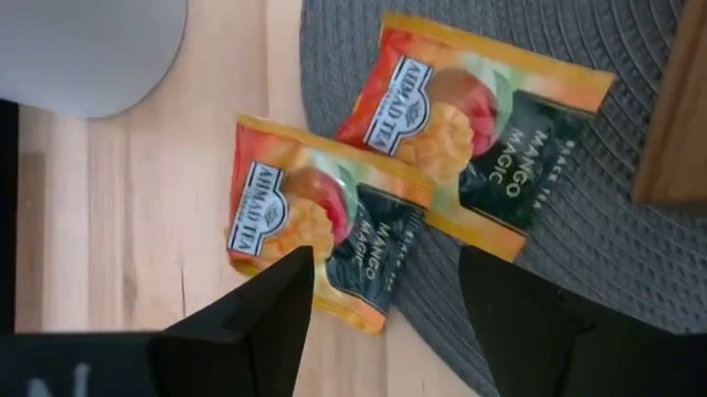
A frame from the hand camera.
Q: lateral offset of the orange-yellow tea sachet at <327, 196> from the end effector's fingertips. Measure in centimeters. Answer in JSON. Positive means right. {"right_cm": -2.0}
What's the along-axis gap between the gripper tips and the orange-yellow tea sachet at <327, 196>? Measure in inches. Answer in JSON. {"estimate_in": 0.7}
